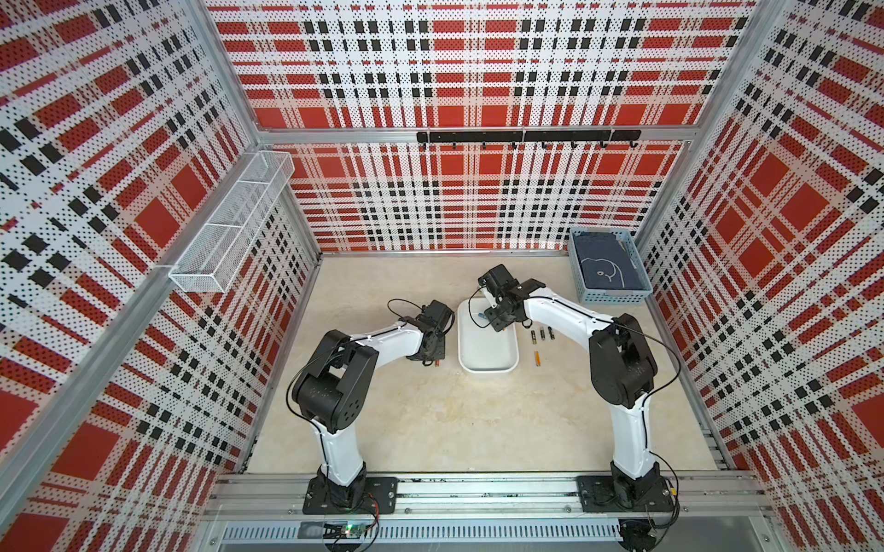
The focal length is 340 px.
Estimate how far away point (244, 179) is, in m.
0.818
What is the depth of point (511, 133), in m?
0.890
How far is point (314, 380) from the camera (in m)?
0.510
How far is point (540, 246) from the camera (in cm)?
128.0
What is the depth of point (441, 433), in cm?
84.2
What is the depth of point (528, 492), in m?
0.762
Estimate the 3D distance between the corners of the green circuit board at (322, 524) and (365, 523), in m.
0.109
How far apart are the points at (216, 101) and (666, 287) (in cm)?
135.4
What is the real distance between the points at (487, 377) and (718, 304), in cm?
63.4
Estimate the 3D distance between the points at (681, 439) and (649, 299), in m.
0.471
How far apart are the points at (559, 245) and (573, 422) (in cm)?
66.2
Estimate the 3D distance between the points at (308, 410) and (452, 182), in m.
0.785
